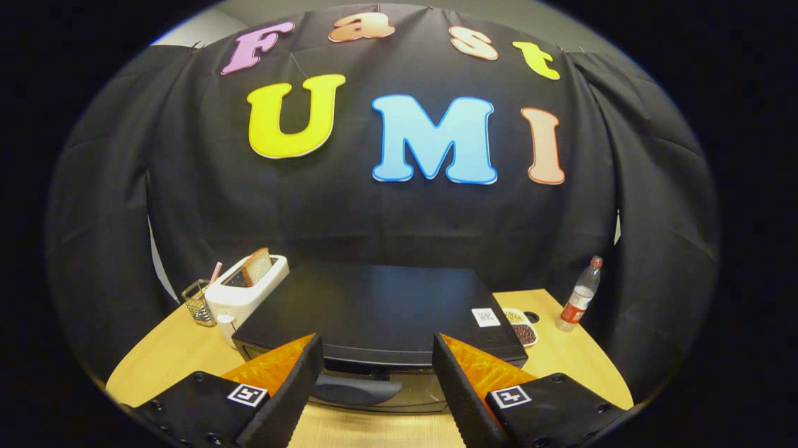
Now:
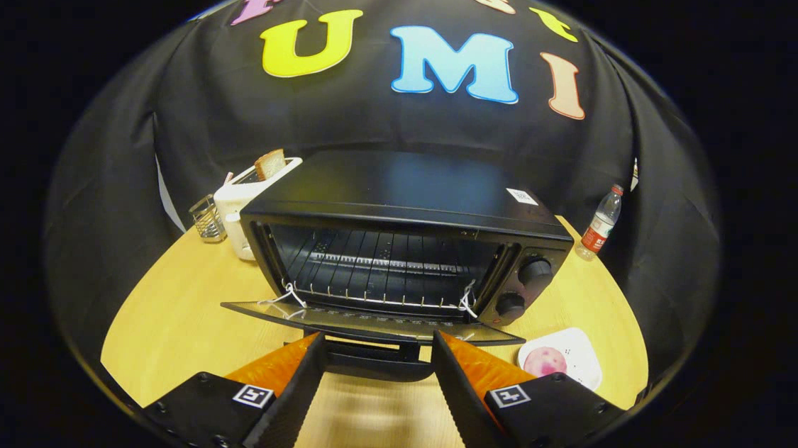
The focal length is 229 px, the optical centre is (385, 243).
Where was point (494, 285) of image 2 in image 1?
hidden
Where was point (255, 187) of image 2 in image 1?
[242, 294]
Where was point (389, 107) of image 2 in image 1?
[371, 198]
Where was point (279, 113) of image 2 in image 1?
[265, 199]
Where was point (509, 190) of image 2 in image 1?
[474, 311]
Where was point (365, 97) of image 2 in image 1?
[348, 186]
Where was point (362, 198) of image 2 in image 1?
[339, 340]
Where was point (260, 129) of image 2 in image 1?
[248, 214]
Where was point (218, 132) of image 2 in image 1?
[208, 208]
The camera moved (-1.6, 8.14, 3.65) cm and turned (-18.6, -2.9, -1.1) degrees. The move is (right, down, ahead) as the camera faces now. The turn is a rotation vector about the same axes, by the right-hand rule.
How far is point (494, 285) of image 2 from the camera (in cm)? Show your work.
Same point in image 1: hidden, so can't triangulate
Depth by eye ≈ 20.8 cm
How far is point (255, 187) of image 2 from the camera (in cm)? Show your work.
Same point in image 1: (242, 294)
Lens distortion: too large to triangulate
Depth by eye ≈ 29.6 cm
